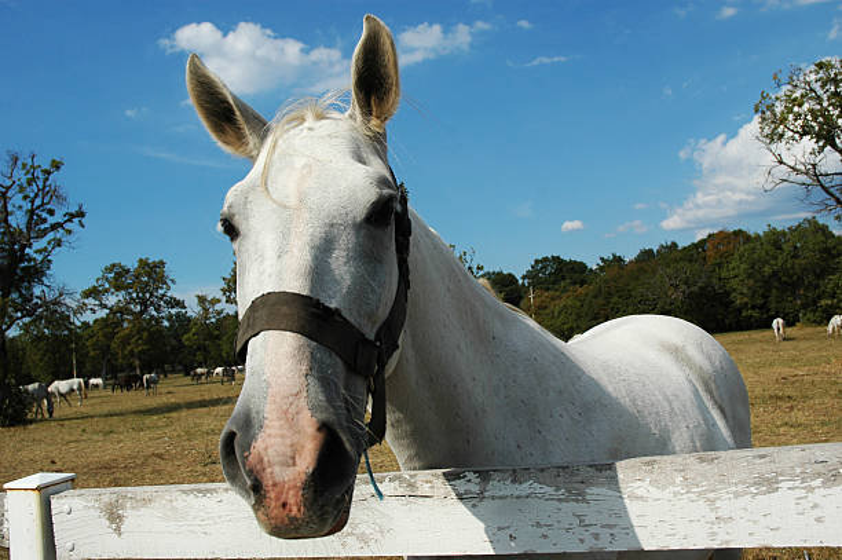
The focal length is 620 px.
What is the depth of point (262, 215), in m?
0.866
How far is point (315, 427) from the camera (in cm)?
70.8
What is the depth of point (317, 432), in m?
0.705
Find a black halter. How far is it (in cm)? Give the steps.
Pixel: (339, 326)
Opposite edges: (240, 359), (405, 304)
Apparent span = √((405 − 240)² + (359 − 304)²) = 174 px
Actual span ≈ 22.0 cm
Depth = focal length × actual span / apparent span = 620 × 22.0 / 174 = 78.4 cm
